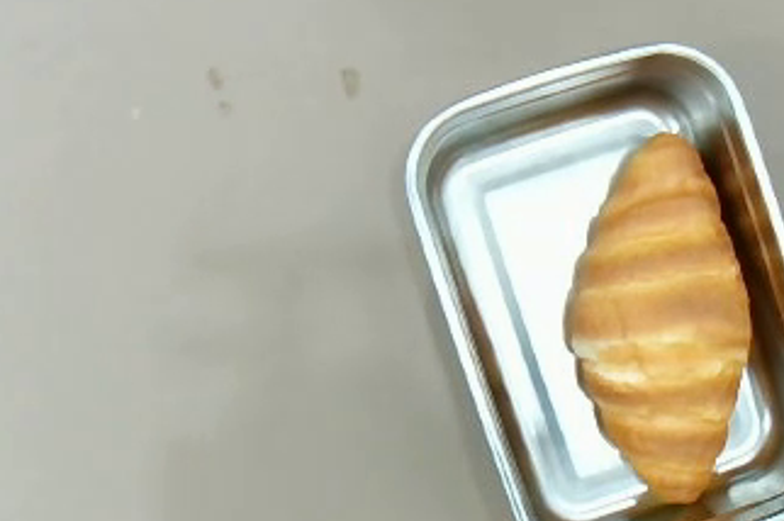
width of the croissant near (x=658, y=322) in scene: 3 in
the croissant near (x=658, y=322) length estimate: 5 in
